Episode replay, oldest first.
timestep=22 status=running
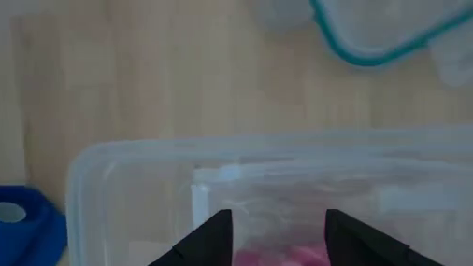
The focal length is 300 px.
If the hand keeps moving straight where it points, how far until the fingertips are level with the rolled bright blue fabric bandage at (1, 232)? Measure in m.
About 0.082 meters
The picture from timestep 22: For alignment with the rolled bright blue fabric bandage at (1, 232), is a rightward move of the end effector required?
No
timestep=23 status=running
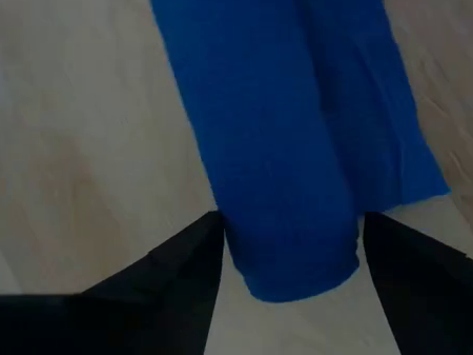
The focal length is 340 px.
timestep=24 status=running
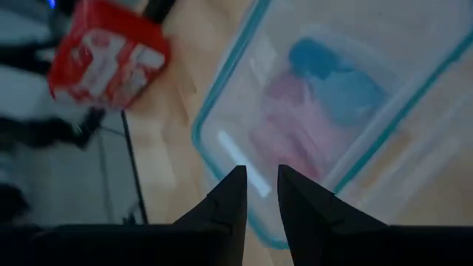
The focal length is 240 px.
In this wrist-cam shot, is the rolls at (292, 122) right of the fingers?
Yes
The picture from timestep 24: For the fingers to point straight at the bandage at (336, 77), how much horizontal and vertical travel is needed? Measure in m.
Right: 0.100 meters and up: 0.022 meters
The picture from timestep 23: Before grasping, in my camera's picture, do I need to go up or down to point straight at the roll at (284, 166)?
Up
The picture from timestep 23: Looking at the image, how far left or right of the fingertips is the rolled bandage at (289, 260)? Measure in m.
Left: 0.003 meters
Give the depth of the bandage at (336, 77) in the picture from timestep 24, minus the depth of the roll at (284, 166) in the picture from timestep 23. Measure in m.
0.175 meters
